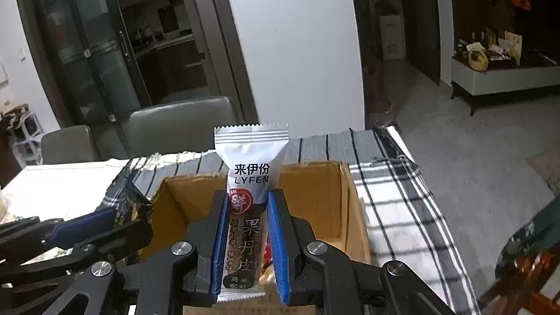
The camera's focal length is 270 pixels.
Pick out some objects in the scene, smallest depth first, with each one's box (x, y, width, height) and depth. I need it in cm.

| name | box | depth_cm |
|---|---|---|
| gray chair | [128, 96, 111, 61] | 72.6 |
| gray chair | [41, 125, 60, 39] | 81.9 |

